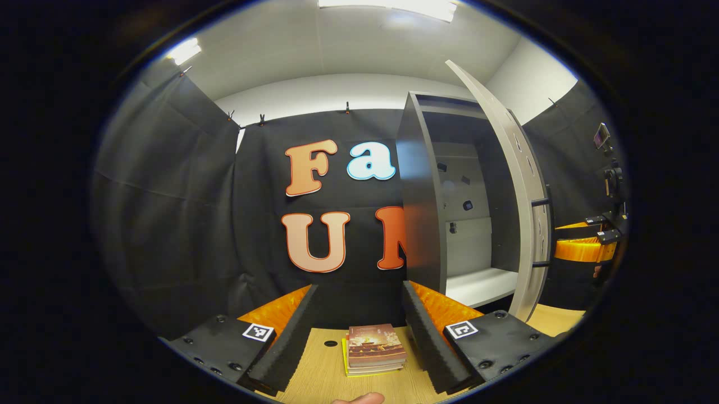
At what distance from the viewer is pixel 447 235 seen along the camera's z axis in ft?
1.949

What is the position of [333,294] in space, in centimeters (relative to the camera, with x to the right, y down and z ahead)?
(-10.9, 48.2, 73.0)

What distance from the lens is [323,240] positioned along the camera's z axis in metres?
0.770

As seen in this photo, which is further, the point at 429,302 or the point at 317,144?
the point at 317,144

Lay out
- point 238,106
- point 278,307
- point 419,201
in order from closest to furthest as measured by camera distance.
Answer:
1. point 278,307
2. point 419,201
3. point 238,106

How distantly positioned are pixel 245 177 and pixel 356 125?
699 millimetres

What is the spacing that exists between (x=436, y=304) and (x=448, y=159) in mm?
718

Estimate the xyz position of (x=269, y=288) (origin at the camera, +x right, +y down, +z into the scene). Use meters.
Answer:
(-0.458, 0.503, 0.762)

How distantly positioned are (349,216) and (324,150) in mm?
406

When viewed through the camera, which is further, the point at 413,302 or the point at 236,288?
the point at 236,288

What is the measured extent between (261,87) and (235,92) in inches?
25.11

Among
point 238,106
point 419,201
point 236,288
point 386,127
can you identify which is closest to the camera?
point 419,201

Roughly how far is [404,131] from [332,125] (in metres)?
0.529

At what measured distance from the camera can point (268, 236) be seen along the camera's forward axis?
80.8 centimetres

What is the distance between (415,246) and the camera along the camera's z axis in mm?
533

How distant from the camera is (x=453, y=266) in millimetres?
575

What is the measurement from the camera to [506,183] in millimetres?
492

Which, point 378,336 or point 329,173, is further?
point 329,173

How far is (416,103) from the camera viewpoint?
0.426 meters

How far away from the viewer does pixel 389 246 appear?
2.384 ft

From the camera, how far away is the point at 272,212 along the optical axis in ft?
2.682

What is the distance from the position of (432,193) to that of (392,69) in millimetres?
2236

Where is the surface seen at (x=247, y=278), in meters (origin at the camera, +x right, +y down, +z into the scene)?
(-0.565, 0.437, 0.719)
